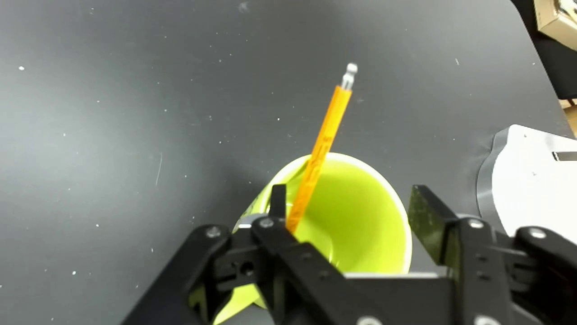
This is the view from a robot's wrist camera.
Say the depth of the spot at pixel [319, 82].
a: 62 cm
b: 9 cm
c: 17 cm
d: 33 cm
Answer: d: 33 cm
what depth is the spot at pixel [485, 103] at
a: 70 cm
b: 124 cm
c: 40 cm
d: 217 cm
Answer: c: 40 cm
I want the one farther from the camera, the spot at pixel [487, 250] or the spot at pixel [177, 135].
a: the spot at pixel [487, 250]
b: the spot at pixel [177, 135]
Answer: b: the spot at pixel [177, 135]
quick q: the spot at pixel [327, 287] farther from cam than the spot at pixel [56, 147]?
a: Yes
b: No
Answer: b: No
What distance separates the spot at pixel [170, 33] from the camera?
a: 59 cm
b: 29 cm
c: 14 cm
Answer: b: 29 cm
